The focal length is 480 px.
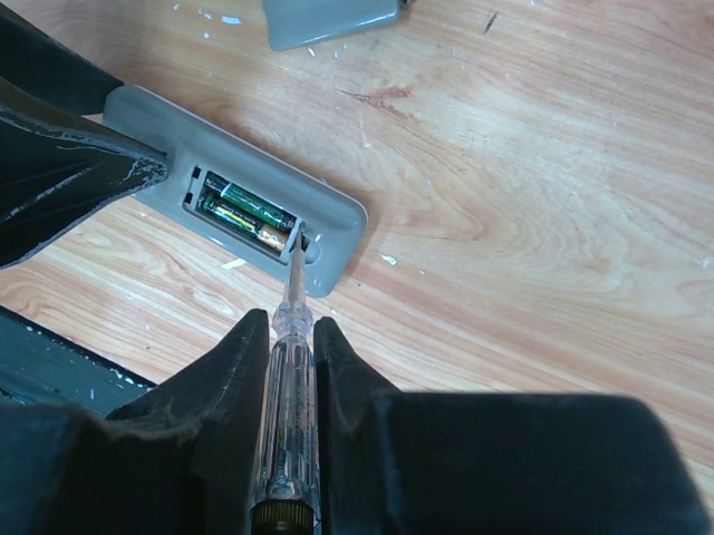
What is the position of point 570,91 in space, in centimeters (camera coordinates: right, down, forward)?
(7.9, -6.5, 18.5)

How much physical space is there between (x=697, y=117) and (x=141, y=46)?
0.744 feet

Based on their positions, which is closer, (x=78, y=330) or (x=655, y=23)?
(x=655, y=23)

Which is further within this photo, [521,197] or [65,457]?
[521,197]

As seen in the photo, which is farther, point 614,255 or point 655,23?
point 614,255

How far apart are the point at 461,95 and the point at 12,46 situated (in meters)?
0.174

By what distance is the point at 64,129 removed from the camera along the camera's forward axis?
0.143 m

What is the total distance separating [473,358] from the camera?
9.20 inches

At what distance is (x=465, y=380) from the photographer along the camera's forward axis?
239 mm

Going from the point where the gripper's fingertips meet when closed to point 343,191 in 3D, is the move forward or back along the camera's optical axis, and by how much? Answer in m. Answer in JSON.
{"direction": "forward", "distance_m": 0.069}

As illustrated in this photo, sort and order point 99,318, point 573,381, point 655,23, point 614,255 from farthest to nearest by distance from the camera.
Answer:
point 99,318
point 573,381
point 614,255
point 655,23

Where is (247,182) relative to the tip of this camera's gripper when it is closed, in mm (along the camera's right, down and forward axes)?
(-27, -54, 57)

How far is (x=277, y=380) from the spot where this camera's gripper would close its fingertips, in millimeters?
38

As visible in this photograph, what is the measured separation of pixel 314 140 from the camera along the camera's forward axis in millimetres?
211

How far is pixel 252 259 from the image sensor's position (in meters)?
0.219

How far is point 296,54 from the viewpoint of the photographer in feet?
0.651

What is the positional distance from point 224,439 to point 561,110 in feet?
0.576

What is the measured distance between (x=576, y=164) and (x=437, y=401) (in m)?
0.184

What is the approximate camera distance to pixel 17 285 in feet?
0.929

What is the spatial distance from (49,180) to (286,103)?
0.100m

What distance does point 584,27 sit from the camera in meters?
0.176

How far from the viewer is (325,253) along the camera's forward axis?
209 mm

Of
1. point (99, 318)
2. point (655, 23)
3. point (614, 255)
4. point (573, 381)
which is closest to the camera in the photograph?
point (655, 23)

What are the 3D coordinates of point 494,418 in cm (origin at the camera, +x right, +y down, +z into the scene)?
(0.9, 1.0, 3.4)

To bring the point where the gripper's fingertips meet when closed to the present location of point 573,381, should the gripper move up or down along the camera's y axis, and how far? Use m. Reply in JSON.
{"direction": "down", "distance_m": 0.035}

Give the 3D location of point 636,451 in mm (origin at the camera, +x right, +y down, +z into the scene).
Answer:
(19, 12, 34)

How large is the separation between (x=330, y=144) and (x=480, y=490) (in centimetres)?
19.2
